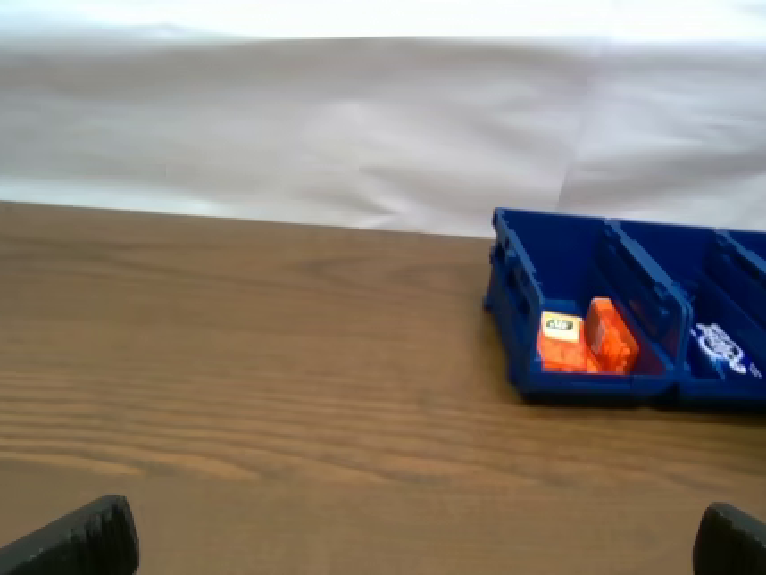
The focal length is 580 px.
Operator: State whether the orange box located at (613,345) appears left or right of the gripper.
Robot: I'm going with right.
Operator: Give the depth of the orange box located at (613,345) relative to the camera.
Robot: Maybe 15.4 inches.
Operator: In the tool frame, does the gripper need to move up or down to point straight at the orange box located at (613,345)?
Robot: You'd move down.
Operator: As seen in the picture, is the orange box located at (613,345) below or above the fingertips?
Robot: The orange box located at (613,345) appears above the fingertips in the picture.
